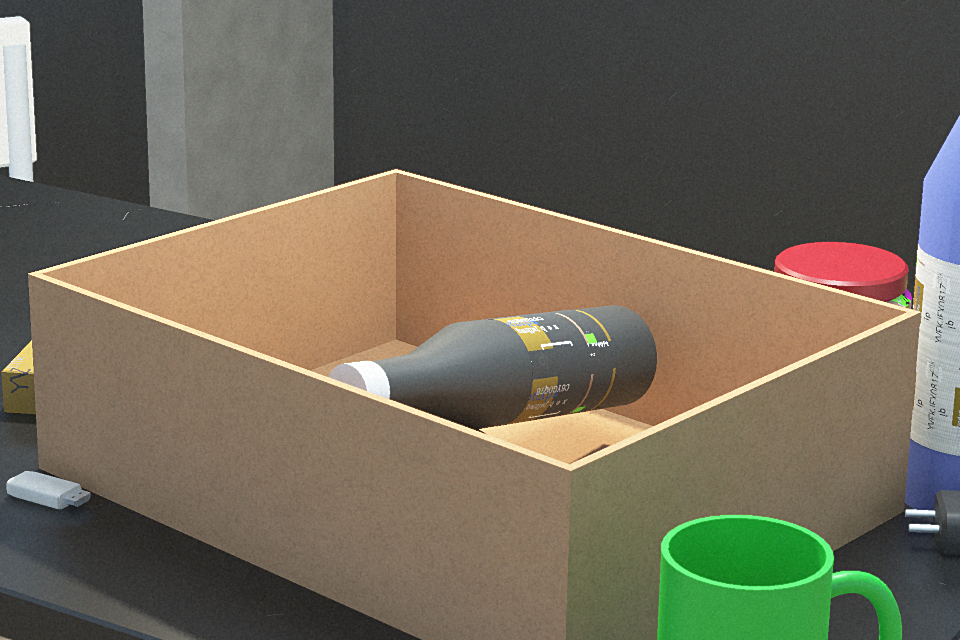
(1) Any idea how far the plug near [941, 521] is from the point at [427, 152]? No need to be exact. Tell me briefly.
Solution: Roughly 320 cm.
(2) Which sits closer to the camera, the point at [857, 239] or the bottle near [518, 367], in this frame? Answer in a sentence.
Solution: That would be the bottle near [518, 367].
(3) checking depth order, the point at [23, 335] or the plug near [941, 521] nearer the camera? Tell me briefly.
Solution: Closer: the plug near [941, 521]
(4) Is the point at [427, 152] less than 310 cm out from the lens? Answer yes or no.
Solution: No
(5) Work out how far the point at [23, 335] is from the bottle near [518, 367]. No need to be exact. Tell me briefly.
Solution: 44 cm or so.
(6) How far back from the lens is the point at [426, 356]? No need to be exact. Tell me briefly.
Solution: About 121 cm from the camera.
